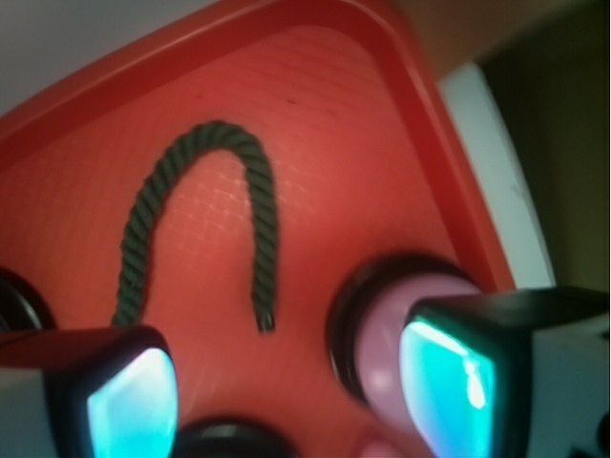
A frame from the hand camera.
(1) Does pixel [430, 234] sit beyond the 9 centimetres mark from the camera?
Solution: Yes
(2) How far is it from pixel [568, 171] over to pixel [370, 99]?
Solution: 11.4 centimetres
(3) From where this photo was taken, how far away is pixel [370, 99]?
Solution: 16.3 centimetres
